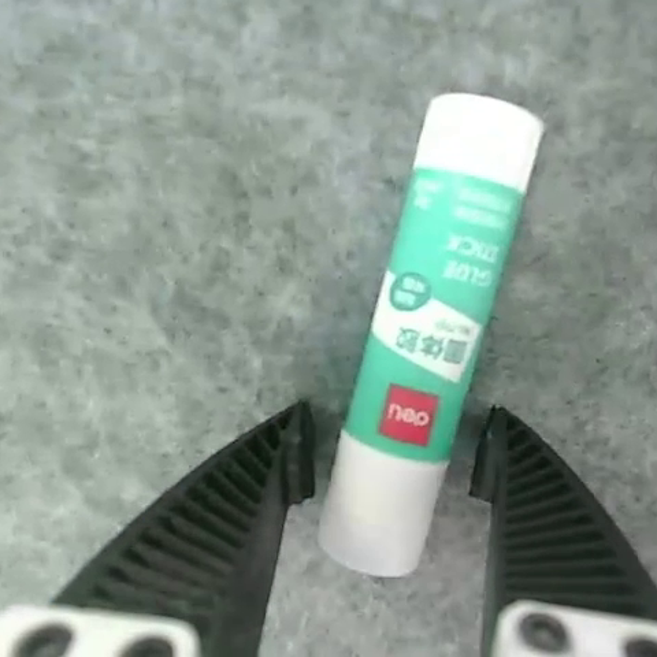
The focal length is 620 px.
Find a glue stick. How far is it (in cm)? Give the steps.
Location: (429, 329)
Endpoints: (357, 571), (491, 99)
Apparent size = √((491 − 357)² + (571 − 99)²) = 491 px
Actual size ≈ 8.7 cm
Distance from the camera = focal length × actual size ÷ apparent size = 620 × 8.7 ÷ 491 = 11.0 cm
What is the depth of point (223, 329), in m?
0.12
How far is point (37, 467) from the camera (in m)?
0.12
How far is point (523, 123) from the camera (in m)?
0.10
